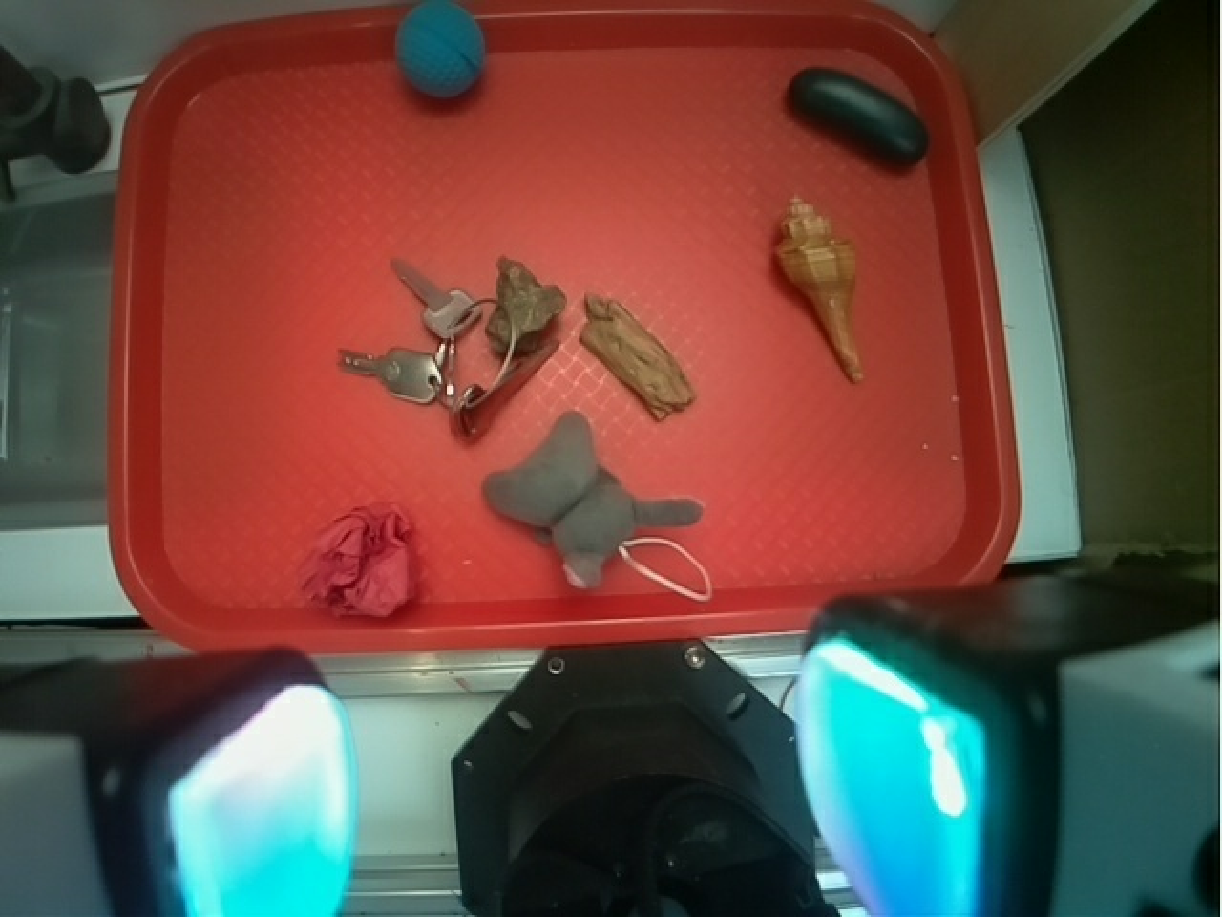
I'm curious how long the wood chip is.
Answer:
64 millimetres.
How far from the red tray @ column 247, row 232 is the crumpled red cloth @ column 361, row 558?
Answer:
165 millimetres.
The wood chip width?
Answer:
25 millimetres.
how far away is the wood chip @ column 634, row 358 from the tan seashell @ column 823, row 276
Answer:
90 millimetres.
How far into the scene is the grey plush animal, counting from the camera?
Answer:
257 millimetres.
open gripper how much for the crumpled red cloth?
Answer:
43 millimetres.
